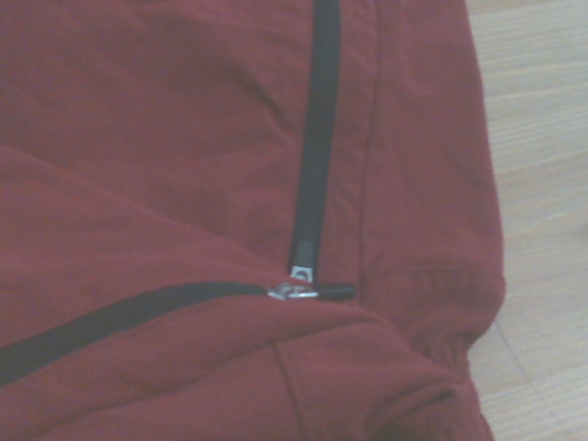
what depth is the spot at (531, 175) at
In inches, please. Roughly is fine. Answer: 11 inches
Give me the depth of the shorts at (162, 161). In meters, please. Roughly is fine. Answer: 0.25 meters
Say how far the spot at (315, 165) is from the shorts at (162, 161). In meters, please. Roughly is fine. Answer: 0.06 meters
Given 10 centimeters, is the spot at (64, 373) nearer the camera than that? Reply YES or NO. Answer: NO
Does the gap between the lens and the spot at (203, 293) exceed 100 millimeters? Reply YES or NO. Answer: YES
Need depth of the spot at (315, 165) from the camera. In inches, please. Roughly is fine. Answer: 10 inches
